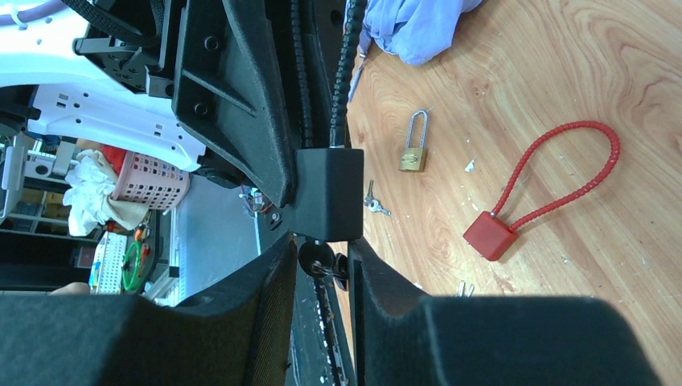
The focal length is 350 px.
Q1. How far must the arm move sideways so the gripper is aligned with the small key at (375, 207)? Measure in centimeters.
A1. right 5 centimeters

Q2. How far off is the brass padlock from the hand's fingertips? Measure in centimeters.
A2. 26 centimeters

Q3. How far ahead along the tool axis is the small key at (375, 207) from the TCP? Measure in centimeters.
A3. 18 centimeters

